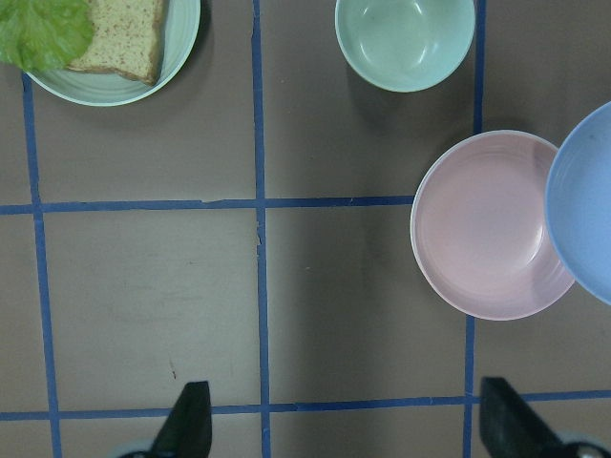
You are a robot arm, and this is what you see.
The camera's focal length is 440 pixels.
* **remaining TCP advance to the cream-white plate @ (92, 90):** 0.317 metres
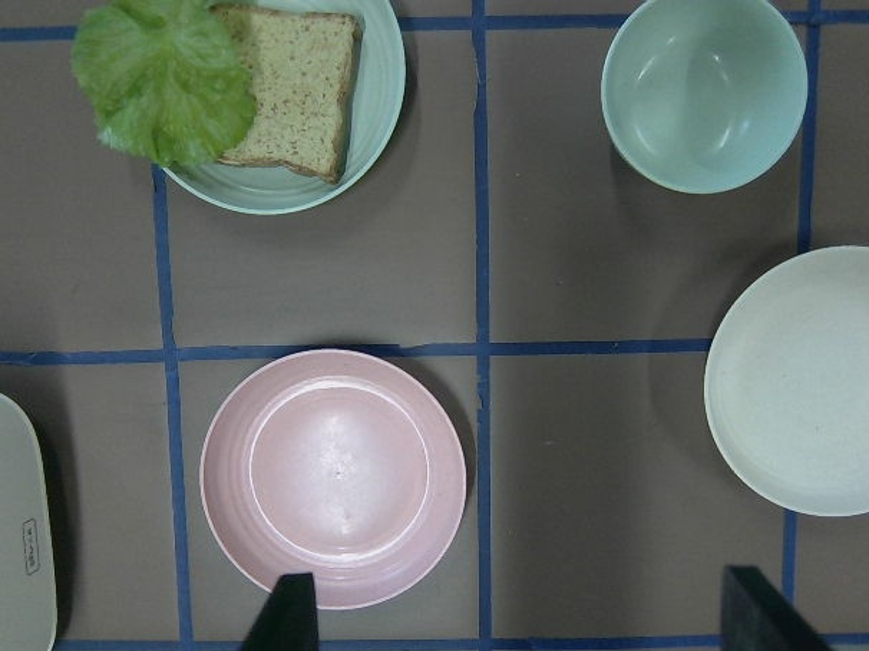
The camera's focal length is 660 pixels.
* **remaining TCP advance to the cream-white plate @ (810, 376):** 0.345 metres
